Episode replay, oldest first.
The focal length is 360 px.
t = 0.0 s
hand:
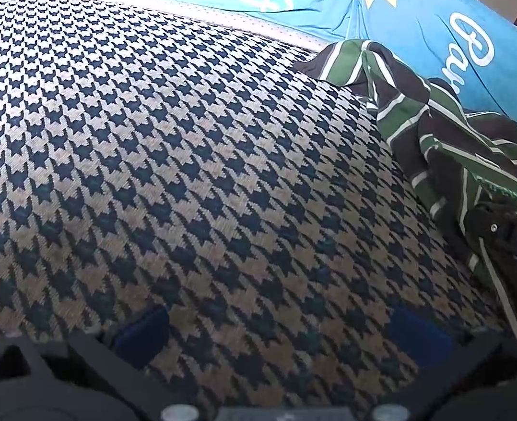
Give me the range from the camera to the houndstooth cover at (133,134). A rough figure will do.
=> The houndstooth cover at (133,134) sits about 25 cm away.
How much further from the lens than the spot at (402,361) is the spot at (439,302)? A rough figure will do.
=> About 4 cm.
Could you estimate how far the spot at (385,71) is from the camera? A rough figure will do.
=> Roughly 31 cm.
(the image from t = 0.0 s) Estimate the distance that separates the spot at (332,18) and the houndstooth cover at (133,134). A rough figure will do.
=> I'd say 35 cm.
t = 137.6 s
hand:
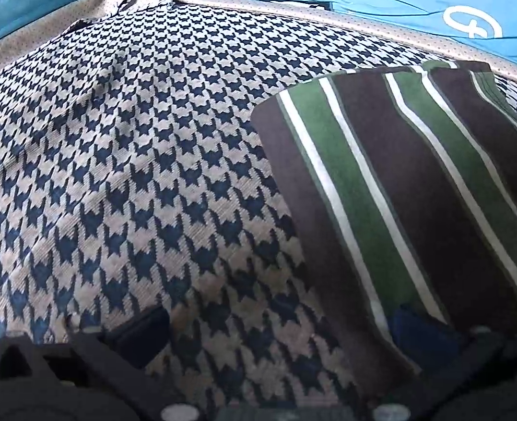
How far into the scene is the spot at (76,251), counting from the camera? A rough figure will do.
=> It's about 19 cm away.
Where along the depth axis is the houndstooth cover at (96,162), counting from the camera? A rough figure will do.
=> Its depth is about 25 cm.
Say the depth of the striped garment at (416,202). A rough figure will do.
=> It's roughly 19 cm from the lens.
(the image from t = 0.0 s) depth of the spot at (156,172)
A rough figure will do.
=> Around 23 cm.
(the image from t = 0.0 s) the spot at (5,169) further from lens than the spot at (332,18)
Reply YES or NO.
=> NO.
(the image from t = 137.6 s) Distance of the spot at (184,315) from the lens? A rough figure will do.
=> Around 17 cm.
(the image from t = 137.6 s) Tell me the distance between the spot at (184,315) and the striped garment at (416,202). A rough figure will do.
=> I get 14 cm.
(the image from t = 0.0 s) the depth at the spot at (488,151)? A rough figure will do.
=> 37 cm.
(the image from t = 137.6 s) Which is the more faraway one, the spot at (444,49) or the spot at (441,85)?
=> It's the spot at (444,49).
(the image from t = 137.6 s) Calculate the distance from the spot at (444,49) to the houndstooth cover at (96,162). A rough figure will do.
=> 41 cm
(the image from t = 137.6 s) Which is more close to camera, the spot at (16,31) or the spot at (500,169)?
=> The nearer one is the spot at (500,169).
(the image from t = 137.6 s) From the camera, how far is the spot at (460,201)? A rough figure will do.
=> Close to 18 cm.
